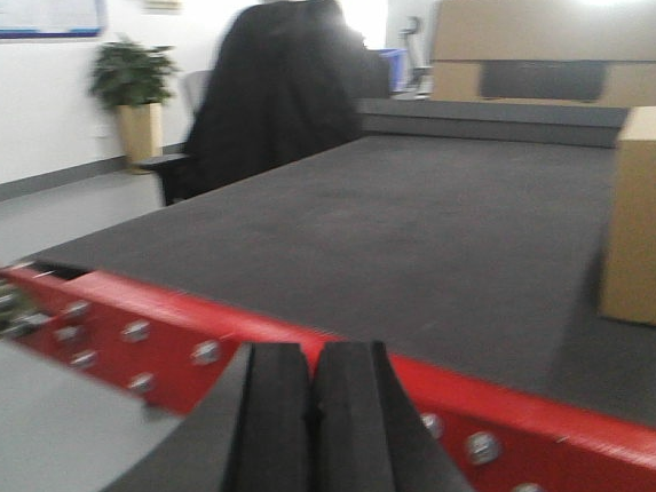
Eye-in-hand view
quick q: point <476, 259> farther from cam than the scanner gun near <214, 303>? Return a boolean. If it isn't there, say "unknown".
unknown
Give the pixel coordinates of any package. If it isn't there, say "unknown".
<643, 213>
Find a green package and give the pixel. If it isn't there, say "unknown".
unknown
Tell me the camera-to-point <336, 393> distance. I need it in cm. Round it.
10 cm
